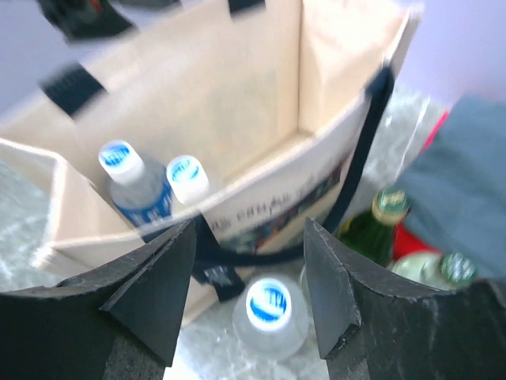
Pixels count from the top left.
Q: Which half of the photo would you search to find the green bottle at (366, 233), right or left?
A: right
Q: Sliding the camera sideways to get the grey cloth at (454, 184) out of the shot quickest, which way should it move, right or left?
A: left
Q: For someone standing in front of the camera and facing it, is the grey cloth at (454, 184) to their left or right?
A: left
